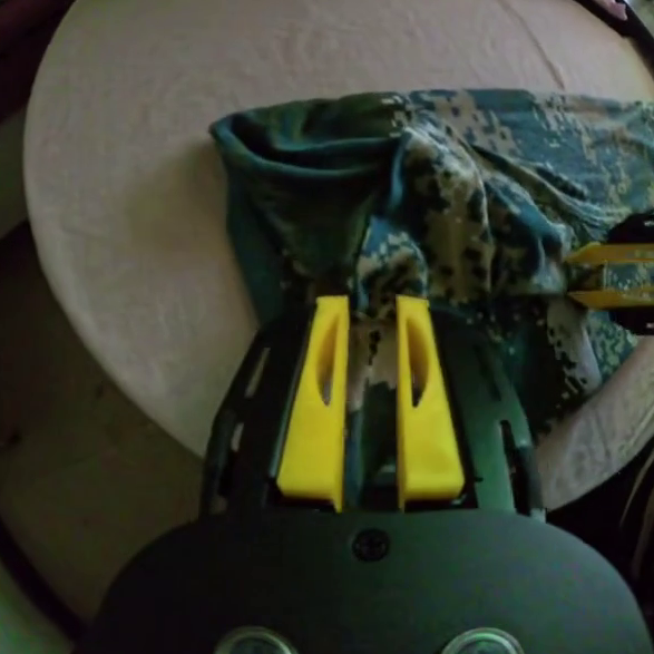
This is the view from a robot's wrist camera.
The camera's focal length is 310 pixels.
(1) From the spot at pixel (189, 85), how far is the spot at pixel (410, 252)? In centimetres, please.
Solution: 15.5 centimetres
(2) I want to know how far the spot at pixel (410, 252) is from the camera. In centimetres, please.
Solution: 13.6 centimetres
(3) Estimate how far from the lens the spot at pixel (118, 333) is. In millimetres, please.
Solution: 133 millimetres
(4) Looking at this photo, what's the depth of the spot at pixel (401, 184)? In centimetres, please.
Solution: 13.1 centimetres
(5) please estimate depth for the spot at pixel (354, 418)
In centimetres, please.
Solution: 14.2 centimetres
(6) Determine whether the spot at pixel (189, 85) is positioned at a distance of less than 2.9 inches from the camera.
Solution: No
